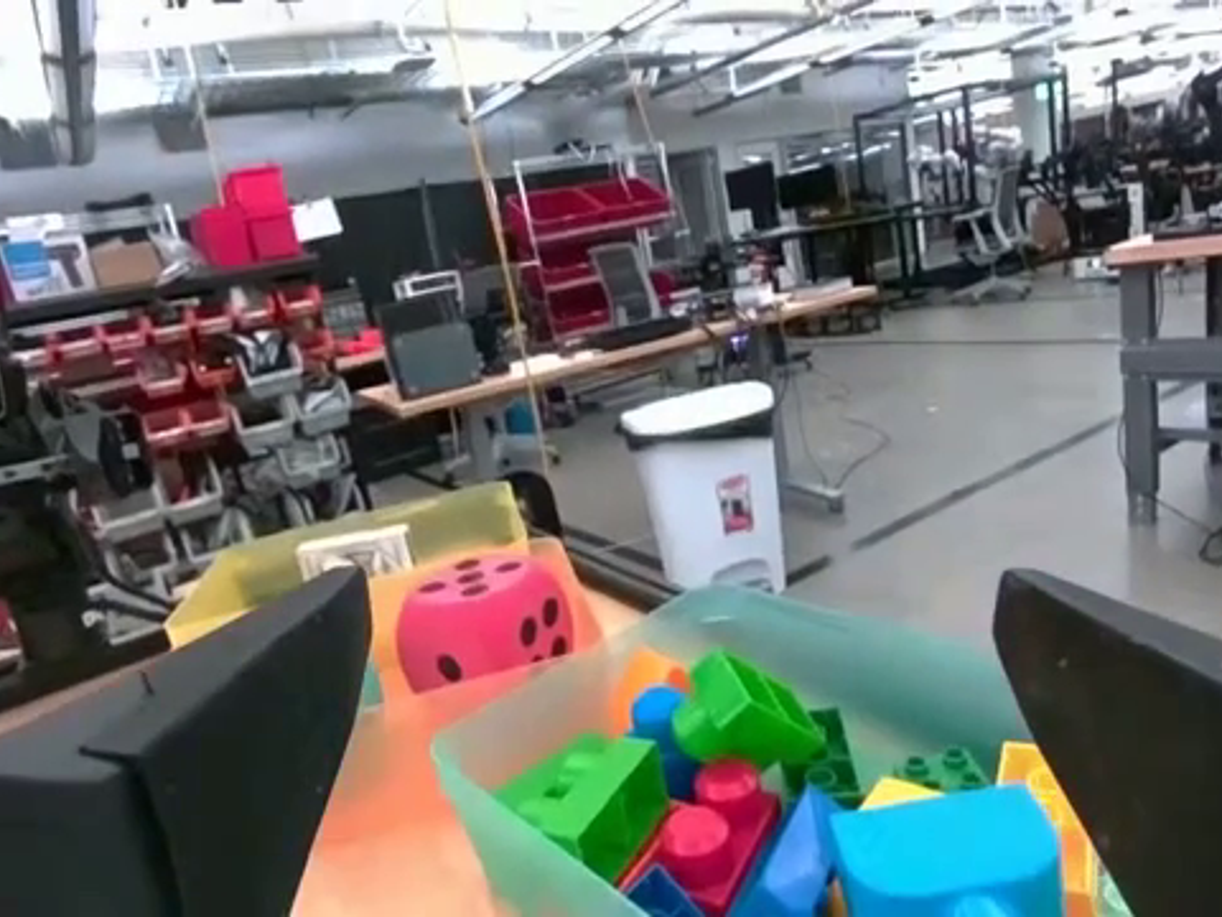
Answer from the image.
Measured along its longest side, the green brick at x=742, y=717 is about 6 centimetres.
